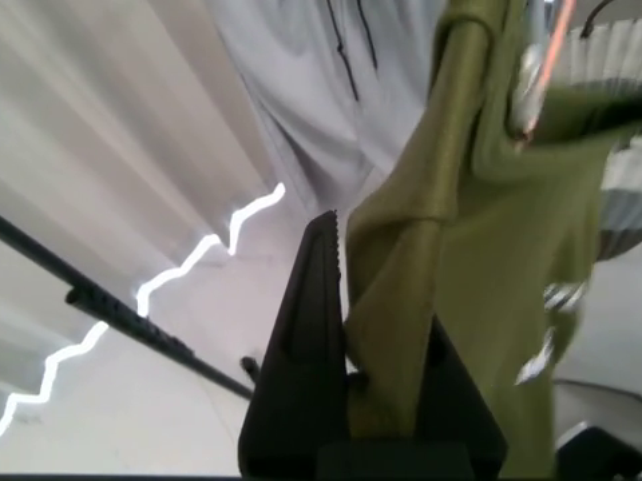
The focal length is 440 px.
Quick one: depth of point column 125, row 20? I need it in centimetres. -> 95.8 centimetres
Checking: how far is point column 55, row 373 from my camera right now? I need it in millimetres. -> 1377 millimetres
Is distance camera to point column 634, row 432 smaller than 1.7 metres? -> yes
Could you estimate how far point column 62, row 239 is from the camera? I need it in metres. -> 1.173 metres
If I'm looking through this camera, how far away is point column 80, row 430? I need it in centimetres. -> 125.5 centimetres
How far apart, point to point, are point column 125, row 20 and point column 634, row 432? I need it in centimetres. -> 127.5 centimetres
